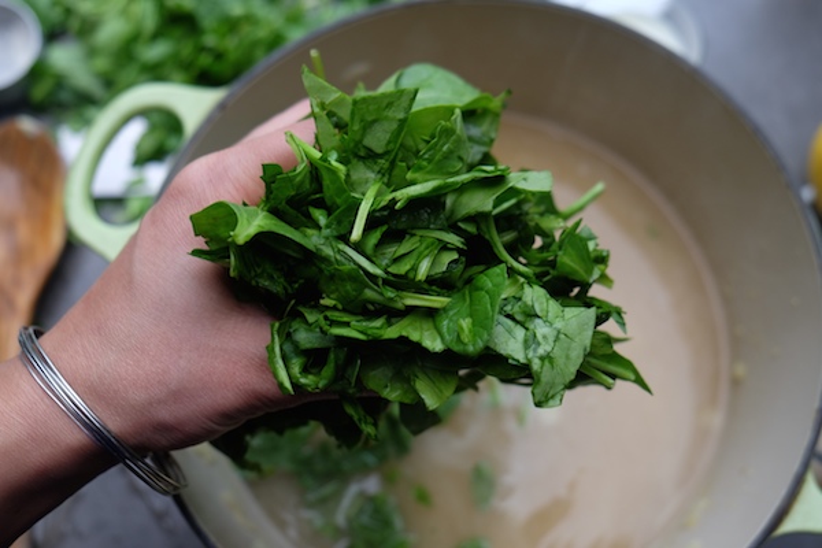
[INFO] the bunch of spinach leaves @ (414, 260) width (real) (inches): 5.4
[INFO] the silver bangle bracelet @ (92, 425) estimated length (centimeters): 6.9
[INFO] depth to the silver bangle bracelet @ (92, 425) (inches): 14.2
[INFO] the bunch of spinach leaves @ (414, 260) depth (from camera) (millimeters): 339
